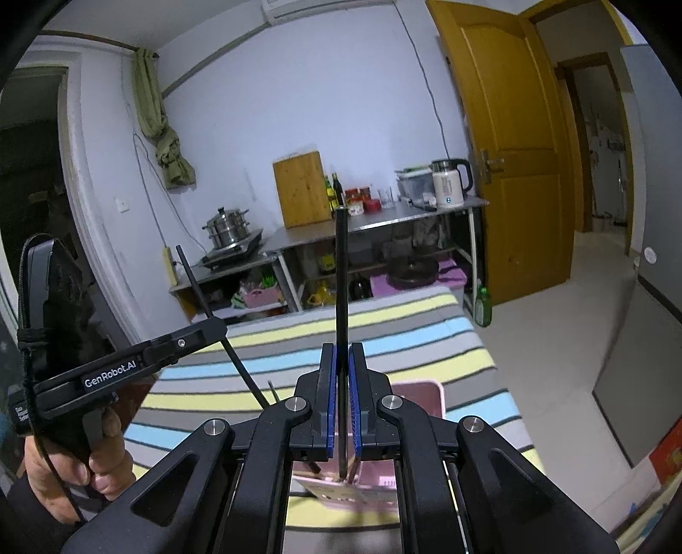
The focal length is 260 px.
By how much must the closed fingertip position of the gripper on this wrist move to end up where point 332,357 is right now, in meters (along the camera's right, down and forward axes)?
(-0.004, -0.008, -0.025)

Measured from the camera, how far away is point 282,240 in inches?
55.47

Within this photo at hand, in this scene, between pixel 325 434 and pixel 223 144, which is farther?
pixel 223 144

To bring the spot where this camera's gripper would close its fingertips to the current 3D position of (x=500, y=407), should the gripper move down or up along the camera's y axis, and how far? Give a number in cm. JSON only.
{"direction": "down", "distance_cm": 13.2}

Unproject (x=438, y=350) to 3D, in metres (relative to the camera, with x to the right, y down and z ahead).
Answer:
(0.177, 0.114, 0.436)

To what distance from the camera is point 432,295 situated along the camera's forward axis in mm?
597

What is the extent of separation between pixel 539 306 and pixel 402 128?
4.750ft

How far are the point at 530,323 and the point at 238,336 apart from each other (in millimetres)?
1549

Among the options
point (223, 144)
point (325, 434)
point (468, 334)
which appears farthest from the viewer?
point (223, 144)

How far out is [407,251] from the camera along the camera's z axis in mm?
1578

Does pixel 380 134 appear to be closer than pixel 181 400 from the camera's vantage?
No

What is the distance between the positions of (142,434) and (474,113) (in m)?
1.79

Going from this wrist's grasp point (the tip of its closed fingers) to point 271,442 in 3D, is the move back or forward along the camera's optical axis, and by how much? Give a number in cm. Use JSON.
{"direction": "back", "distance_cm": 6.8}

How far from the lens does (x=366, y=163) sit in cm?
150.4

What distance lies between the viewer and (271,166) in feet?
5.01

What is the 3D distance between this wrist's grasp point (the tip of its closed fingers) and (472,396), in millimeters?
302

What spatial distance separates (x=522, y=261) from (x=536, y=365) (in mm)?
689

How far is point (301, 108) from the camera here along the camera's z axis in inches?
53.41

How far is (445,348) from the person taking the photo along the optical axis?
434mm

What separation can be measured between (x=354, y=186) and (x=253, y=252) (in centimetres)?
74.1

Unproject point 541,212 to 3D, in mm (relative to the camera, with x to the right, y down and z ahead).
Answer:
(1265, -467, 1234)

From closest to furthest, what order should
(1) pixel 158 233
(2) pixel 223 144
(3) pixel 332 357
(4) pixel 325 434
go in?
(4) pixel 325 434, (3) pixel 332 357, (1) pixel 158 233, (2) pixel 223 144

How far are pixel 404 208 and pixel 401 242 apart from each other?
0.834 ft

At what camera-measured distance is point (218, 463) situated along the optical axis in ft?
0.17

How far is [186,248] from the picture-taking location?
1583 mm

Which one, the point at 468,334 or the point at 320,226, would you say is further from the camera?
the point at 320,226

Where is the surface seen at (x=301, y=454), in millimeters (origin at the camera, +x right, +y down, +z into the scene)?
(-11, 49, 65)
